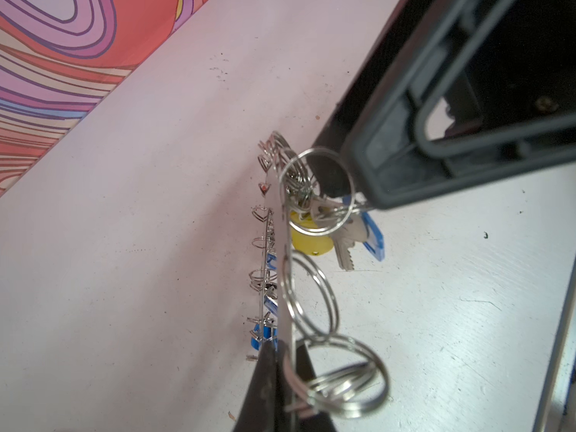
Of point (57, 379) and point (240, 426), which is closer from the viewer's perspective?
point (240, 426)

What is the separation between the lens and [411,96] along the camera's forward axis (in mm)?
50

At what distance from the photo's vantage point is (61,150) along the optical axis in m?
0.43

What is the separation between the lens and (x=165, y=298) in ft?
1.00

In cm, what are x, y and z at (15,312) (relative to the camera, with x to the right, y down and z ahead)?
(-34.9, 11.5, 32.3)

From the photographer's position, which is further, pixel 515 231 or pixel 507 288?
pixel 515 231

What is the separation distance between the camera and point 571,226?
27.8cm

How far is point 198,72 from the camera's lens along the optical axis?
467 mm

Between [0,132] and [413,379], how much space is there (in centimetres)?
66.0

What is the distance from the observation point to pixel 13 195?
41.0cm

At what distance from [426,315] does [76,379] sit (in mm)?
378

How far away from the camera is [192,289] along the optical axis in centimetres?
30.3

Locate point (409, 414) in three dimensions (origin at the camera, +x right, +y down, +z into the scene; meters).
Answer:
(0.107, 0.164, 0.233)

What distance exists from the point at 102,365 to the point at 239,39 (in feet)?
1.73

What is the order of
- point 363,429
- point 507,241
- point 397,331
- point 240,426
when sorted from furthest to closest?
point 507,241, point 397,331, point 363,429, point 240,426

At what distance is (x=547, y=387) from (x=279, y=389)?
28.9 cm

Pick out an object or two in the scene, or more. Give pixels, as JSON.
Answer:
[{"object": "keyring", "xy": [332, 306]}, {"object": "yellow tag", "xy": [310, 241]}, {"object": "blue tag", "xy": [372, 237]}]

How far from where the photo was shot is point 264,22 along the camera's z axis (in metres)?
0.50
